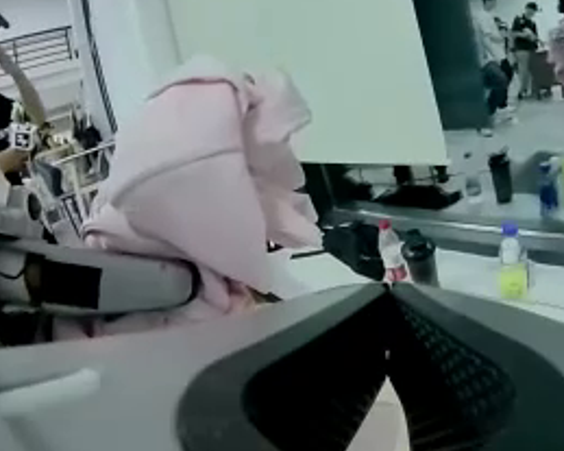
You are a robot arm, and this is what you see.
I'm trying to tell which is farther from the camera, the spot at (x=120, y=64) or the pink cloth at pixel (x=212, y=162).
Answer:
The spot at (x=120, y=64)
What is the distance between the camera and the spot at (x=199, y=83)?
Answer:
About 7.6 inches
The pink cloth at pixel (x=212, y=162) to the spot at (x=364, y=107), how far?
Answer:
About 32.5 inches
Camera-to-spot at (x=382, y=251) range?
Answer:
About 37.6 inches
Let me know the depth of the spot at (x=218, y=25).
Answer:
About 54.5 inches
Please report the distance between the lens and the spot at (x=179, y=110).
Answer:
About 7.5 inches
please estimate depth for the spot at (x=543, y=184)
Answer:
About 34.3 inches
